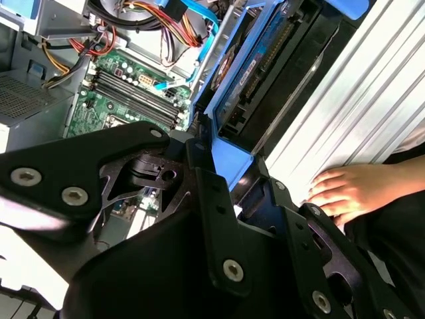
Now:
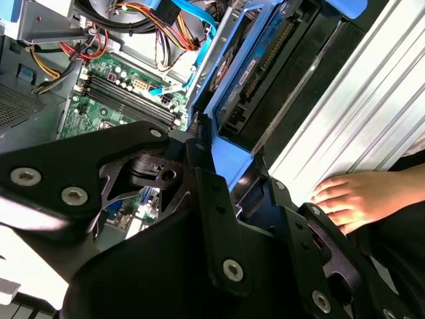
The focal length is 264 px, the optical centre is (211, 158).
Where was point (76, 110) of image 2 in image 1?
[83, 104]
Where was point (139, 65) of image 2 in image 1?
[144, 61]
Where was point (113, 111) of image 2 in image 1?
[119, 105]
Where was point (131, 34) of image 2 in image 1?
[137, 31]
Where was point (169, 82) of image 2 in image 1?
[172, 77]
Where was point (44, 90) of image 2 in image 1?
[54, 84]
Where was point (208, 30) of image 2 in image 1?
[210, 27]
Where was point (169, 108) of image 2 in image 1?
[172, 102]
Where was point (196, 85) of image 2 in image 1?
[199, 80]
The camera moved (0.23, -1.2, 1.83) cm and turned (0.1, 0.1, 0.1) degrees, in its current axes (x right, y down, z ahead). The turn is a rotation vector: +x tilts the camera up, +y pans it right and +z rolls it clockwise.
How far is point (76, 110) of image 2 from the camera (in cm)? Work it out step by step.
In image 1: (83, 104)
Lens distortion: small
With the camera's turn undone = (83, 104) rotated by (-0.1, -0.1, -0.1) degrees = (82, 105)
Parallax in x = 82 - 76 = 6 px, too small to triangulate
Depth by eye: about 38.5 cm
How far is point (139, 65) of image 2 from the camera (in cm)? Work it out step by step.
In image 1: (144, 61)
Lens distortion: small
With the camera's turn undone = (144, 61) rotated by (-0.1, -0.1, -0.1) degrees = (143, 62)
Parallax in x = 143 - 139 = 4 px, too small to triangulate
Depth by eye: about 37.2 cm
